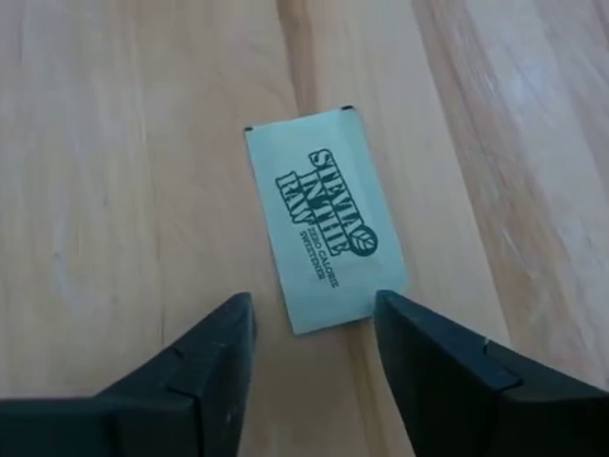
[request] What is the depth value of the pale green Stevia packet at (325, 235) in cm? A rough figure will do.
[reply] 12 centimetres
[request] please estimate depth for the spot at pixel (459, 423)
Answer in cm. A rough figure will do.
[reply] 7 centimetres
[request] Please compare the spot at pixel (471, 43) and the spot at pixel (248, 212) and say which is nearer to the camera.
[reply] The spot at pixel (248, 212)
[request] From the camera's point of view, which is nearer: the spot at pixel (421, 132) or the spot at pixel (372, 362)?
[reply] The spot at pixel (372, 362)
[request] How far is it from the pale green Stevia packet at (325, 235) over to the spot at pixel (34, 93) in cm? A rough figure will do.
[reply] 9 centimetres
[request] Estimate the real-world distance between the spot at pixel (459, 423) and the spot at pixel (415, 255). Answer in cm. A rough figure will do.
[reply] 6 centimetres
